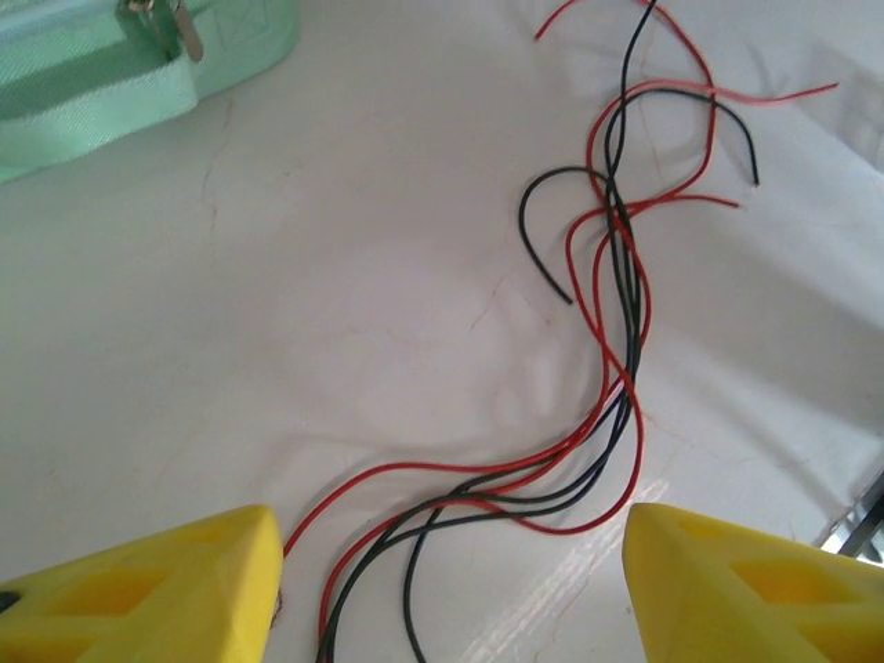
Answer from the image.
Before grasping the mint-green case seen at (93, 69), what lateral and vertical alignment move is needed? left 6.0 in, up 2.9 in
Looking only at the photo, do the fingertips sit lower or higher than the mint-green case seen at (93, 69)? lower
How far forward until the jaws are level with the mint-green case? 7.2 in
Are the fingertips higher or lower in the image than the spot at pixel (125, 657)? higher
